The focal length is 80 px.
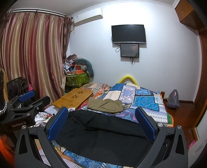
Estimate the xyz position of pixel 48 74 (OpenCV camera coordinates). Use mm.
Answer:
(-1190, -249, 1505)

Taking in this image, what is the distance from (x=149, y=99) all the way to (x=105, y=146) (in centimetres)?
64.5

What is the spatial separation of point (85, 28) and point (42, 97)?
2066mm

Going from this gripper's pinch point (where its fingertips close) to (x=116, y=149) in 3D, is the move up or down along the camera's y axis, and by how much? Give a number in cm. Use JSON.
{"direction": "down", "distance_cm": 23.3}

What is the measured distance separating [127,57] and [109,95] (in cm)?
113.5

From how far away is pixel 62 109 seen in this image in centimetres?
9.7

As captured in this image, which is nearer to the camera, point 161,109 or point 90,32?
point 161,109

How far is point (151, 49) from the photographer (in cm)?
133.0

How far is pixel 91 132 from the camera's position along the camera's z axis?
0.391m

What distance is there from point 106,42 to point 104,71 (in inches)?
28.88

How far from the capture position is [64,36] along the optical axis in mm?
1799

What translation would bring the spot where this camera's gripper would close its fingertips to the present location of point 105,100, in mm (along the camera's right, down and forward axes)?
(46, 112, 659)

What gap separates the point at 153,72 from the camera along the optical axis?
57.99 inches

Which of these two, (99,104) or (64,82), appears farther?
(64,82)

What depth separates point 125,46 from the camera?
1497 mm

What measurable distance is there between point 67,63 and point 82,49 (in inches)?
21.94

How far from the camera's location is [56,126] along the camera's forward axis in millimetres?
74

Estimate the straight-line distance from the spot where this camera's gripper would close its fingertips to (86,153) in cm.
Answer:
27.3

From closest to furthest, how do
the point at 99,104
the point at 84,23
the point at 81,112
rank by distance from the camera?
the point at 81,112 → the point at 99,104 → the point at 84,23

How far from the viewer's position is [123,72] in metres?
1.777

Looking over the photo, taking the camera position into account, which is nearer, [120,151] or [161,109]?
[120,151]

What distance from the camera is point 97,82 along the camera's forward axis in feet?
7.051

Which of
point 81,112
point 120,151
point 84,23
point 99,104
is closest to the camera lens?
point 120,151

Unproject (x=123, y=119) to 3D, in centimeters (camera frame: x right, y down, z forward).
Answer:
(15.2, 22.7, 49.9)

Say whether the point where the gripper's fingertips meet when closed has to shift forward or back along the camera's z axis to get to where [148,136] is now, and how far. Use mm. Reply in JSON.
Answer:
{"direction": "back", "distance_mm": 64}

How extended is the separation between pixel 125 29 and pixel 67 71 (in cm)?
174.3

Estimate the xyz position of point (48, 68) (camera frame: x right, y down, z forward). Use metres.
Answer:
(-1.227, -0.416, 1.529)
